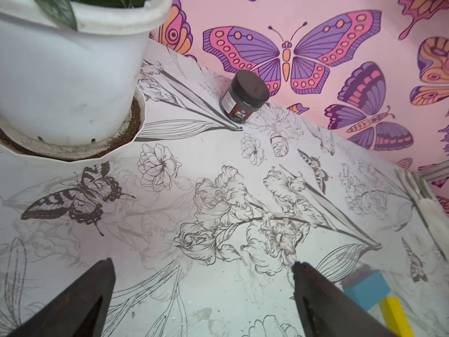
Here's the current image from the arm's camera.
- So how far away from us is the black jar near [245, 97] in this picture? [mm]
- 309 mm
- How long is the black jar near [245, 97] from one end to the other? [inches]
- 3.4 in
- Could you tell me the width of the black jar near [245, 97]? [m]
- 0.062 m
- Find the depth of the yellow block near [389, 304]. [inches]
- 11.0 in
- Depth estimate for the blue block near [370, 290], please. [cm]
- 27.7 cm
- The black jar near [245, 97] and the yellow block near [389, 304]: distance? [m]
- 0.364 m
